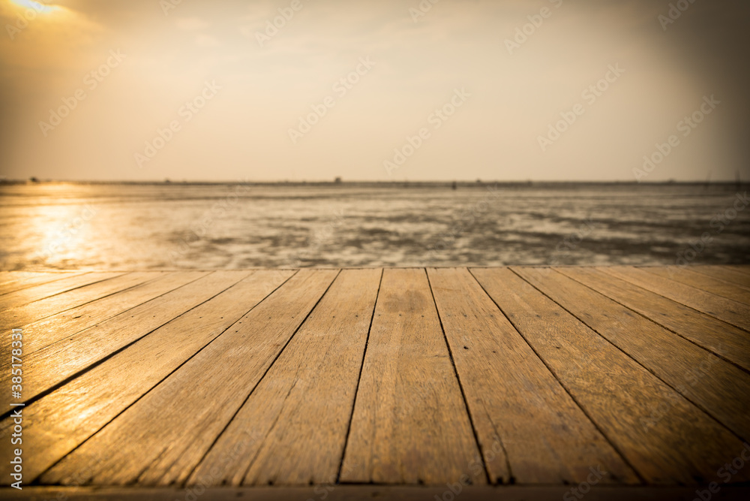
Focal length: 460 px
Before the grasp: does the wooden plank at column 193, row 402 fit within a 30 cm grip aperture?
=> yes
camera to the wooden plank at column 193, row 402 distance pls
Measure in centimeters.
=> 70.5 cm or so.
